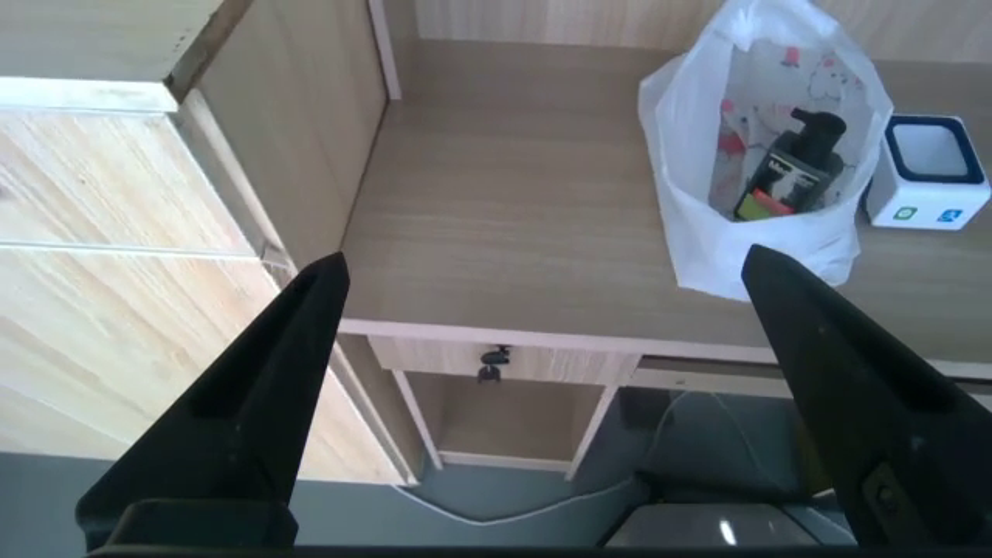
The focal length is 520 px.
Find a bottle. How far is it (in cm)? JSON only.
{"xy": [800, 168], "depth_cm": 45.4}
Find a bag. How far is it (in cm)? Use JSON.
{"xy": [772, 61], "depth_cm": 59.3}
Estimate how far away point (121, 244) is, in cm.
37.3
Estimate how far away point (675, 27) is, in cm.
67.7
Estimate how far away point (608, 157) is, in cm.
59.1
